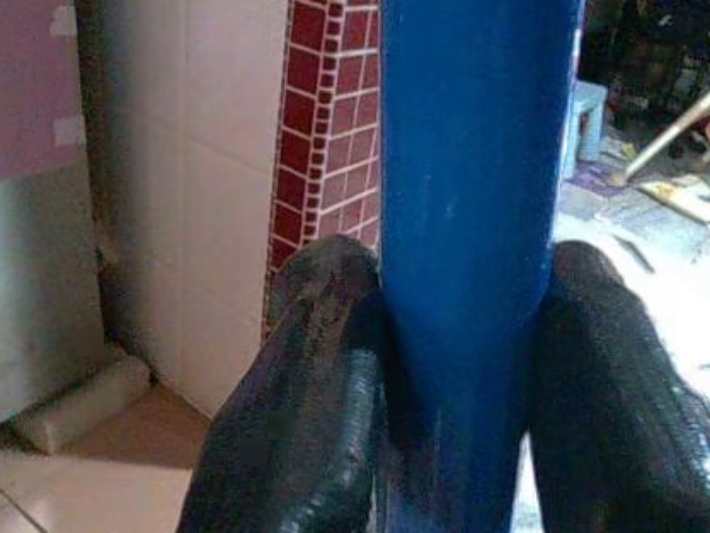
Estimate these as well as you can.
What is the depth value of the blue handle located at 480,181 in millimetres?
69 millimeters
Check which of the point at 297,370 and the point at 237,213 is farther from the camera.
the point at 237,213
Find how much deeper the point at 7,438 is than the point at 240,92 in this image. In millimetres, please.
233 millimeters
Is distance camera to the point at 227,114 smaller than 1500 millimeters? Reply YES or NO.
YES
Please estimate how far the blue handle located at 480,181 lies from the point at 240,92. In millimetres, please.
856 millimeters
